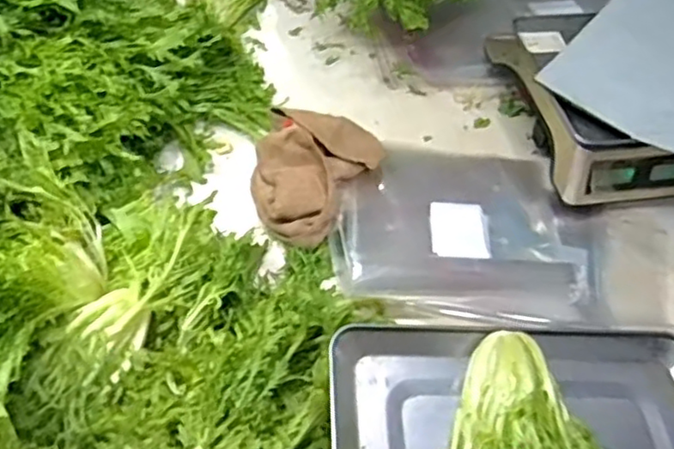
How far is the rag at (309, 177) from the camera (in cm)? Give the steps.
Endpoints: (347, 118), (273, 238)
Real size ≈ 17.0 cm
Size in pixels = √((347 - 273)² + (238 - 118)²) = 141 px
Focal length ≈ 650 px
Distance = focal length · real size / size in pixels = 650 · 17.0 / 141 = 78.4 cm
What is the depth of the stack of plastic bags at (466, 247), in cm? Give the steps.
Endpoints: (331, 236), (590, 264)
Real size ≈ 30.9 cm
Size in pixels = √((590 - 331)² + (264 - 236)²) = 261 px
Distance = focal length · real size / size in pixels = 650 · 30.9 / 261 = 77.0 cm
